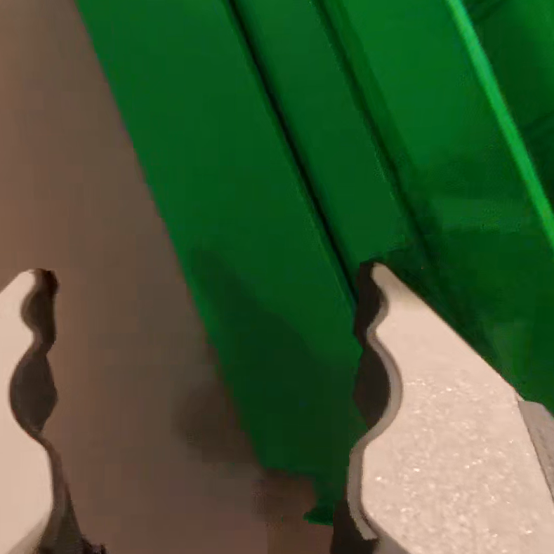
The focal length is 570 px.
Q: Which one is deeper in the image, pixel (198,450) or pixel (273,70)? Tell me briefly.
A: Of pixel (273,70) and pixel (198,450), the one with the larger depth is pixel (198,450).
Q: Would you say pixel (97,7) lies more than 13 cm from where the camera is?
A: Yes.
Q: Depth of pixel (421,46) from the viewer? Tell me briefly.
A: The range from the camera to pixel (421,46) is 12.7 cm.
